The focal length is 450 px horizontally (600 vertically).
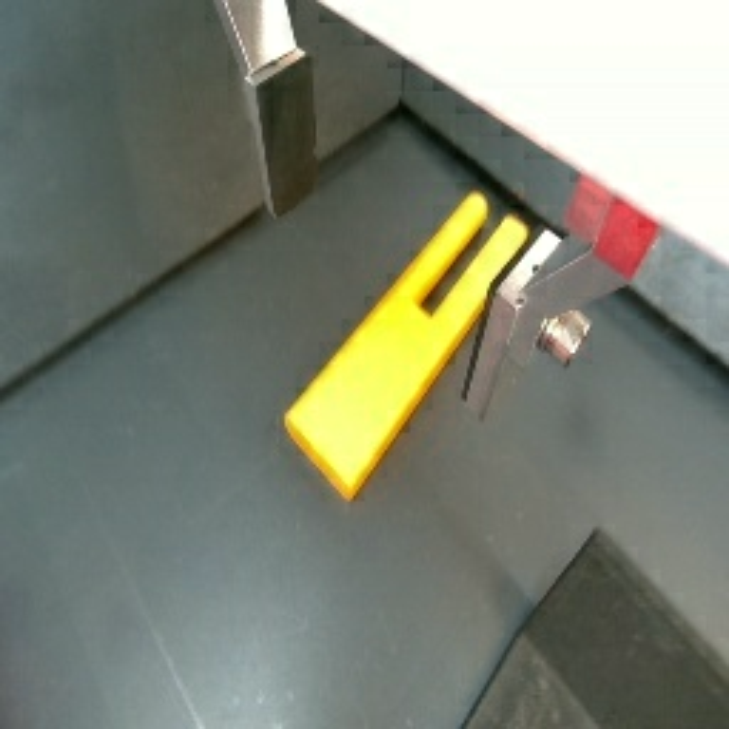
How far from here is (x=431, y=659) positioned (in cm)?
16.6

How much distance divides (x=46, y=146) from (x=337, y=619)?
0.666 ft

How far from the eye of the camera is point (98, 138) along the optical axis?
21.2 cm

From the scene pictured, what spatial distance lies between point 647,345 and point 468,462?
115 mm

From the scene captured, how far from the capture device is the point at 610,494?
0.644 ft

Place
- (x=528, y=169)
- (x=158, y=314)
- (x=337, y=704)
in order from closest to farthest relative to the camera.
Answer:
(x=337, y=704) → (x=158, y=314) → (x=528, y=169)

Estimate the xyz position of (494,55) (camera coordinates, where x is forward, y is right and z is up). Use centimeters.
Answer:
(6.1, 1.9, 3.2)

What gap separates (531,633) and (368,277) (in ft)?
0.492

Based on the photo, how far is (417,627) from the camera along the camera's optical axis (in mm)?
171

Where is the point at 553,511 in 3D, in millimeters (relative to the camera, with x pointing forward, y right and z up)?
(192, 86, -48)

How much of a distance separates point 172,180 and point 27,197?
0.064 metres

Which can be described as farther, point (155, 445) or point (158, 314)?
point (158, 314)

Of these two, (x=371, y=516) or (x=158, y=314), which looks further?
(x=158, y=314)

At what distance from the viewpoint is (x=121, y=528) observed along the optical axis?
7.22 inches

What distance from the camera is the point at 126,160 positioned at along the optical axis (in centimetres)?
21.9

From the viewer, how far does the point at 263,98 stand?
5.19 inches

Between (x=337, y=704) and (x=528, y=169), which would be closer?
(x=337, y=704)

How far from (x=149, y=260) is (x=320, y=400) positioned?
0.360ft

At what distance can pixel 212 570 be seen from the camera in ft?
0.582

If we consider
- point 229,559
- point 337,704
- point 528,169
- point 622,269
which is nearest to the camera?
point 622,269

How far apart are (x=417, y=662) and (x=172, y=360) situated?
5.99 inches

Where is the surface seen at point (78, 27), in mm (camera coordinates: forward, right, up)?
(204, -129, 117)

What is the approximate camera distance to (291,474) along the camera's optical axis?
196 millimetres
